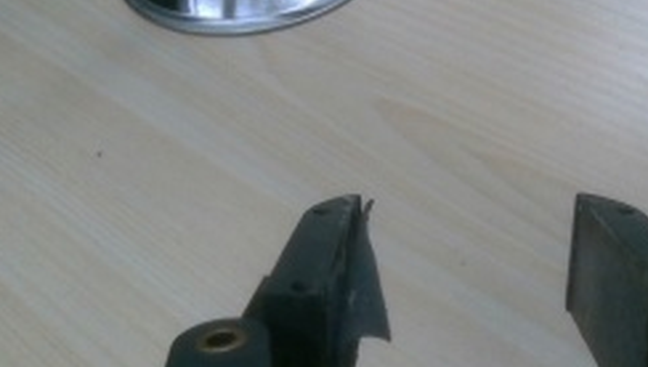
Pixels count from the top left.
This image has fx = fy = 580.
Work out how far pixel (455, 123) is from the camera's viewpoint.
23.6 centimeters.
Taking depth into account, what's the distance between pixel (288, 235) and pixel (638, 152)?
13.9 centimeters.
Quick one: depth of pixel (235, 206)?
23.1 centimeters.
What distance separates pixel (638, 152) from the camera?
21.0 centimeters.
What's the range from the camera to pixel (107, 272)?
22.4 centimeters.
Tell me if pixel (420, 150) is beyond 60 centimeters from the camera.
Nope.
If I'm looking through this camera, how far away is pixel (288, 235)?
21.9 centimeters.
